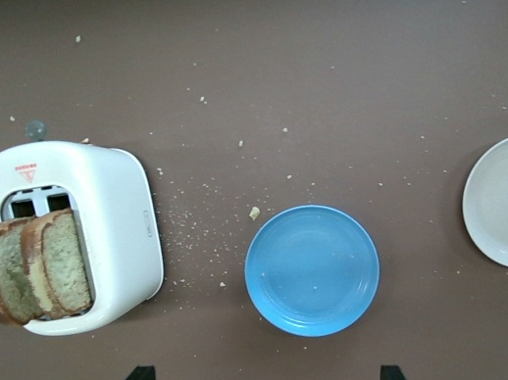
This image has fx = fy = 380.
From the camera's view, which way, right or left, would the gripper need to slide to meet the white toaster?

Left.

The white toaster would fall on which page of a book spread, left or right, if the image is printed as-is?

Left.

